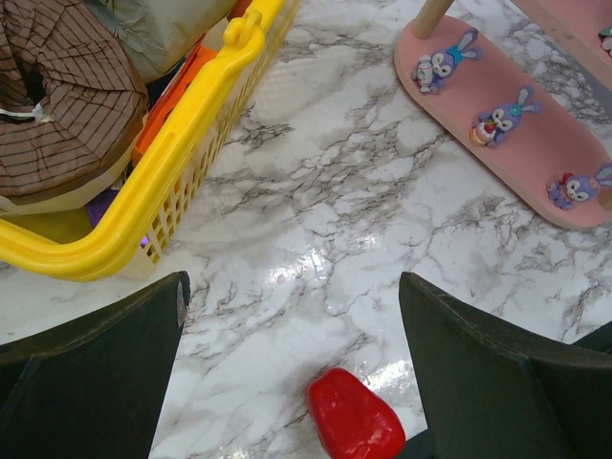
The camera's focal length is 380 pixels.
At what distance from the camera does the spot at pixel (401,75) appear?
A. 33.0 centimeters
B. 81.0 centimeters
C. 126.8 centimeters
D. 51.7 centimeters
D.
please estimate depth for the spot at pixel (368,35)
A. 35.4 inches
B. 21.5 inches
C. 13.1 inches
B.
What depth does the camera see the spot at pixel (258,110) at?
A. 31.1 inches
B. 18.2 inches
B.
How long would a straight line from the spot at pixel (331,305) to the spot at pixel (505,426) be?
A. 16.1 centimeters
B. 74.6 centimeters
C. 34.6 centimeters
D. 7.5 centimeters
C.
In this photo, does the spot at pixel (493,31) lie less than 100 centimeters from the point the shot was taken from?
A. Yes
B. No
A.
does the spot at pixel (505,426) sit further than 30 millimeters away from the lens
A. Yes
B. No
A.
